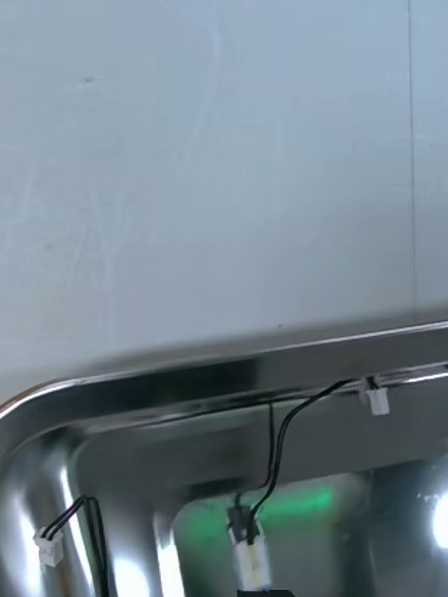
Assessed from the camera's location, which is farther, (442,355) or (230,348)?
(230,348)

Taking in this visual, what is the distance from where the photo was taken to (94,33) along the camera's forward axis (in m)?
0.152

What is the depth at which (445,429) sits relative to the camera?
0.634 ft

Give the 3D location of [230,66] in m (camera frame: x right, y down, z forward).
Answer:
(0.002, -0.063, 0.160)

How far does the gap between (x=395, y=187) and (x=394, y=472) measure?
0.096 meters

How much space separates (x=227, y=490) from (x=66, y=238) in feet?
0.314

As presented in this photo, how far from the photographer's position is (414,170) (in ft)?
0.572

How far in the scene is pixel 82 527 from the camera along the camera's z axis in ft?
0.582

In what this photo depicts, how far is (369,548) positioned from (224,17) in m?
0.179

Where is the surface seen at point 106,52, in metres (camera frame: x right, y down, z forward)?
(-0.031, -0.065, 0.154)

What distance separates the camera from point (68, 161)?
15.7cm

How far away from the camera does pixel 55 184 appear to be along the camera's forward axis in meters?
0.158

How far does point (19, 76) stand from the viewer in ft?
0.497

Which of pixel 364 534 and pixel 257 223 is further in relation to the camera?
pixel 364 534

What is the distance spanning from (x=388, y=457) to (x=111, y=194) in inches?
4.94

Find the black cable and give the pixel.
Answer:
[277,445]

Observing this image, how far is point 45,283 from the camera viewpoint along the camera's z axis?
6.42 inches

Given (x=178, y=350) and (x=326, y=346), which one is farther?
(x=178, y=350)
